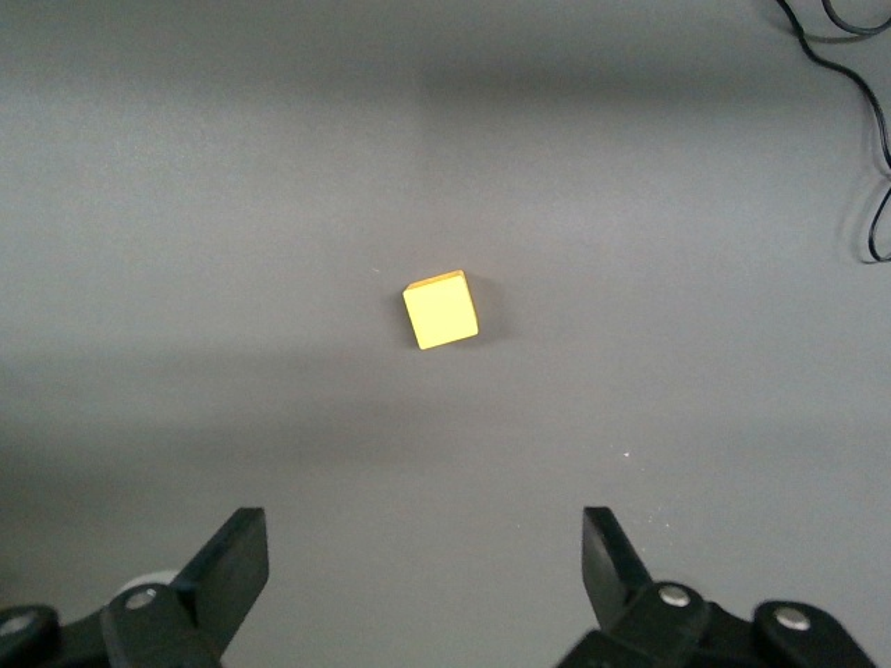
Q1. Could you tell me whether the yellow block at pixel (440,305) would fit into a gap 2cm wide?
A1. no

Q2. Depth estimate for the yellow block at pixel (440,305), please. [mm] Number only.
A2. 433

